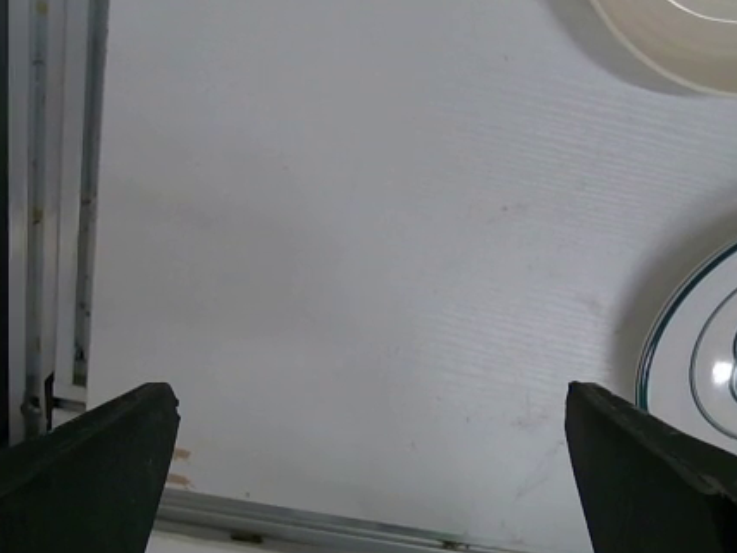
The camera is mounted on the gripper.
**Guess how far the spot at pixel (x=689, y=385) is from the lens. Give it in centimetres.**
36.3 cm

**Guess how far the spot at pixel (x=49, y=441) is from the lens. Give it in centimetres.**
10.6 cm

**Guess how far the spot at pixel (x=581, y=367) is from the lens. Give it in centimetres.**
37.0 cm

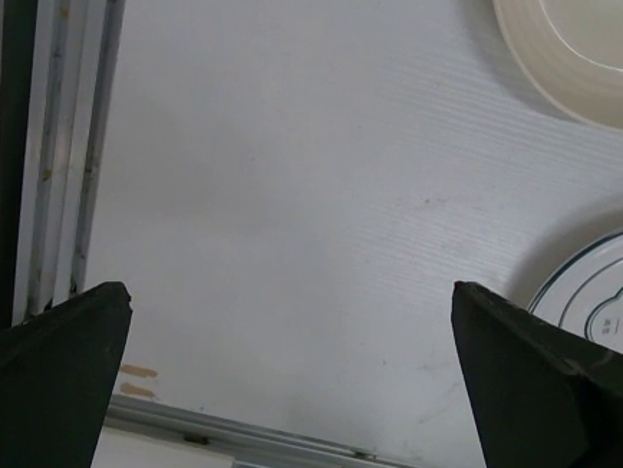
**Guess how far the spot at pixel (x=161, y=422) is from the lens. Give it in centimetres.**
42.8 cm

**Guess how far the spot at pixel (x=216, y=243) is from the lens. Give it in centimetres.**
36.1 cm

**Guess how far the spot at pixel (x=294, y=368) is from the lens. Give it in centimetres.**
40.4 cm

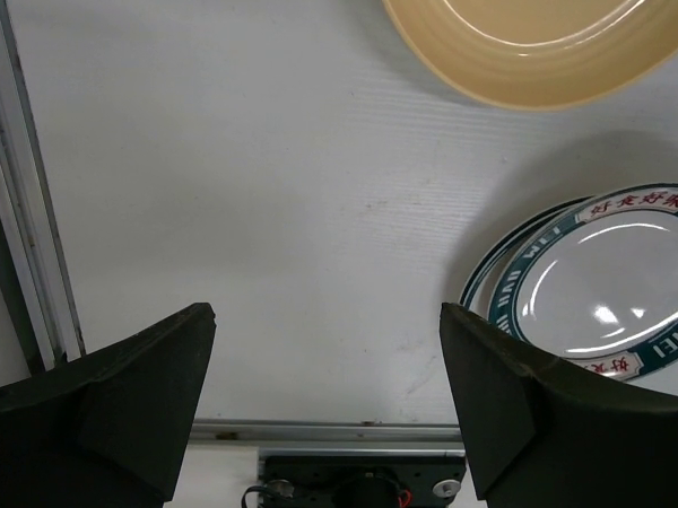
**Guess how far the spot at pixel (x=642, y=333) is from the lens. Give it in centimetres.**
34.7 cm

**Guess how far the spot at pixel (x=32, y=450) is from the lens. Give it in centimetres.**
6.3 cm

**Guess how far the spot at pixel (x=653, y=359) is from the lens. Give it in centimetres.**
34.2 cm

